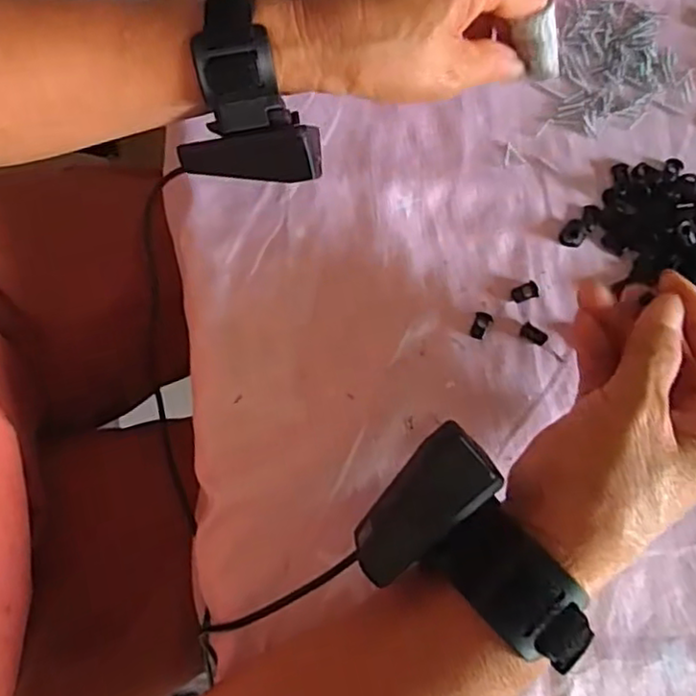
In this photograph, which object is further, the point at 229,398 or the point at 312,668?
the point at 229,398

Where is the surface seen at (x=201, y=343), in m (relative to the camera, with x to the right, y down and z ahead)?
(-0.079, -0.003, 0.346)

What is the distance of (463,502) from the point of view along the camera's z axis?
0.910 ft

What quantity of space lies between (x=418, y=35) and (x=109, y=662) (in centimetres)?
36.8

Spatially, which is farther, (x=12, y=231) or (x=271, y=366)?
(x=12, y=231)

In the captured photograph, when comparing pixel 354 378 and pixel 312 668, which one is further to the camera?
pixel 354 378

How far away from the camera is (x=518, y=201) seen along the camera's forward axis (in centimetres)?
37.1

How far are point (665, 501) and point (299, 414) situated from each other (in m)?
0.17

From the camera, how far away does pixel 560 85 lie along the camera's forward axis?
39.1 cm

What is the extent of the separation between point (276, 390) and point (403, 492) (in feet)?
0.30

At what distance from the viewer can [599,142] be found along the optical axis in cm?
38.5

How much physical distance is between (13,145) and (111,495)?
0.23 metres

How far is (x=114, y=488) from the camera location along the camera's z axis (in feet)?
1.42

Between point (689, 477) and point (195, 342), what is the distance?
0.24 metres

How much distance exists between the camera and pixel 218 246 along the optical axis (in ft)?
1.18

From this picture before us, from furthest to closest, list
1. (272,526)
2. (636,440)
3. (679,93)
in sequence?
(679,93) > (272,526) > (636,440)

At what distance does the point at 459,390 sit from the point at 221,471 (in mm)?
130

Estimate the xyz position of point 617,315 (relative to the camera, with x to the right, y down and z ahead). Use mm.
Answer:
(125, -16, 311)

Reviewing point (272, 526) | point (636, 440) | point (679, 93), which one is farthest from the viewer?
point (679, 93)

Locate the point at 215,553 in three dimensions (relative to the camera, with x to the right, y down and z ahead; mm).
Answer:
(-66, 100, 325)

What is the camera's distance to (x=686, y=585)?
0.34 metres

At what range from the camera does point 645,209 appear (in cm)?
37.3

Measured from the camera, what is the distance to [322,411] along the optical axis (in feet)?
1.12
